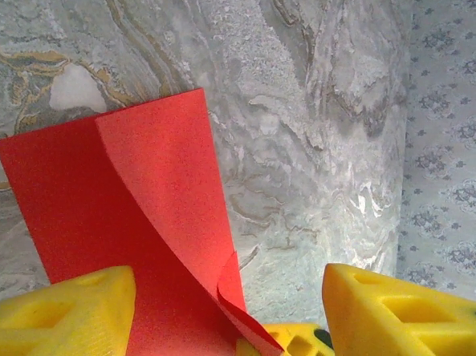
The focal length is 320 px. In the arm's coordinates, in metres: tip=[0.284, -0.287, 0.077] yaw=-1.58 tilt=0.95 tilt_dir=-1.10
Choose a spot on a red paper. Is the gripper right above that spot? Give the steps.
Red paper: pixel (118, 188)
Going straight down, the gripper lands at: (123, 245)
Gap right in the image ≈ -0.003 m
Gap up in the image ≈ 0.024 m
Image right, in the arm's axes = (cos(yaw), sin(yaw)) = (cos(-1.58), sin(-1.58)) = (-0.009, -1.000)
Image up, in the arm's axes = (-sin(yaw), cos(yaw)) = (1.000, -0.009)
Move = gap right · image right + gap up · image up = -0.003 · (-0.009, -1.000) + 0.024 · (1.000, -0.009) = (0.024, 0.003) m
Goal = tip + move = (0.284, -0.287) + (0.024, 0.003) = (0.308, -0.284) m
Distance to move = √(0.024² + 0.003²) = 0.024 m
Lined up (within 0.02 m)? 0.024 ≥ 0.02, so no
